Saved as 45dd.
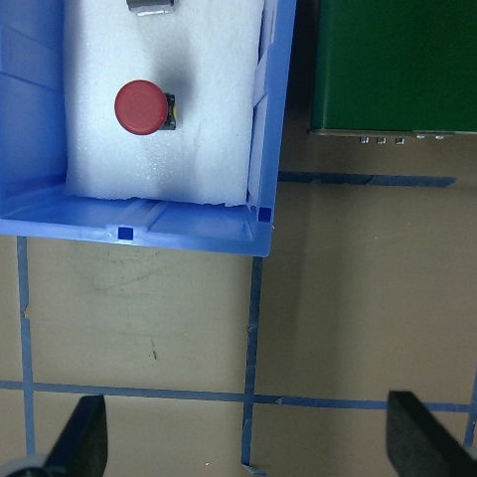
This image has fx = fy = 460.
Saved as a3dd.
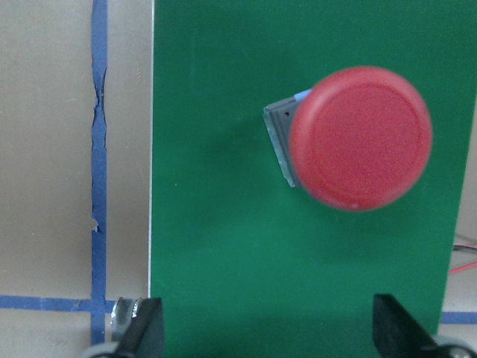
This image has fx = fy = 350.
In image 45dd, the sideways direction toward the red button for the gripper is left.
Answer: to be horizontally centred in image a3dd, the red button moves left.
